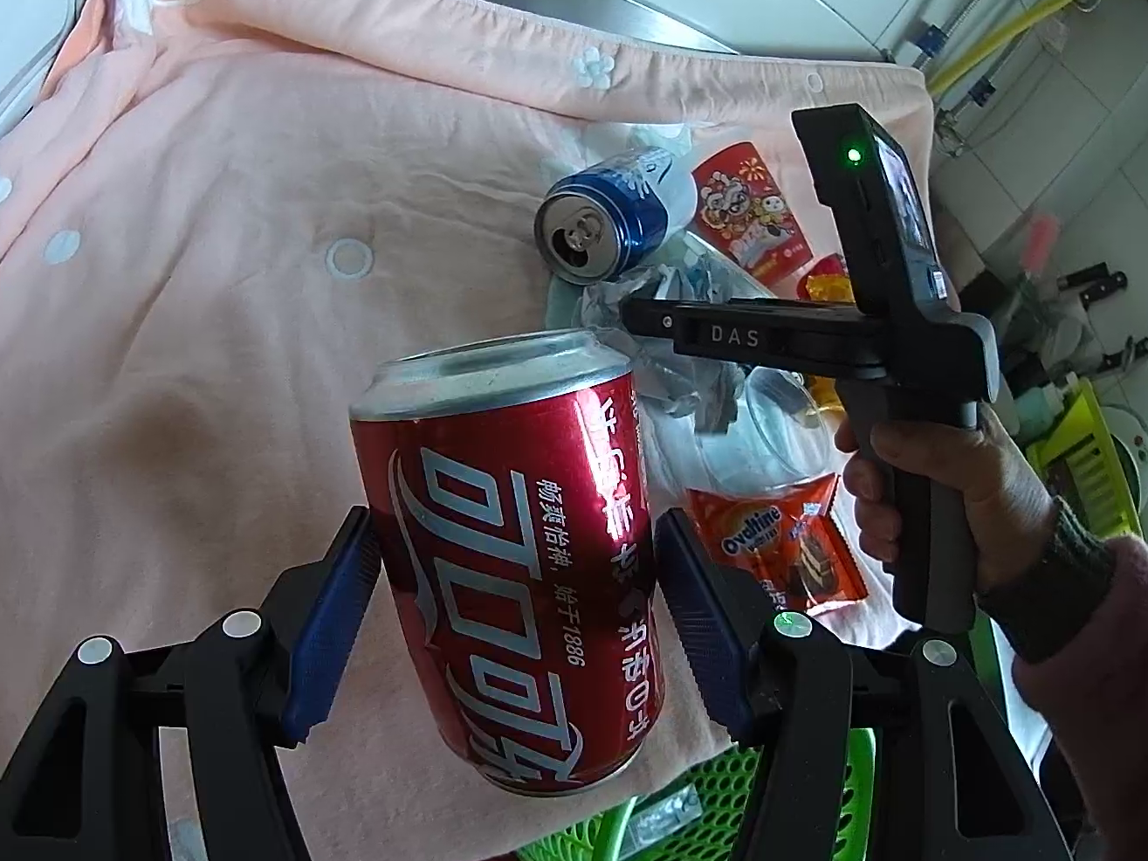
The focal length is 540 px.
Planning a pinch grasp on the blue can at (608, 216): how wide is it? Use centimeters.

Roughly 5.8 cm.

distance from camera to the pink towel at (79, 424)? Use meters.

Looks like 0.154 m.

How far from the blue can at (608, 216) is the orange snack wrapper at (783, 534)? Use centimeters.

Approximately 18.2 cm.

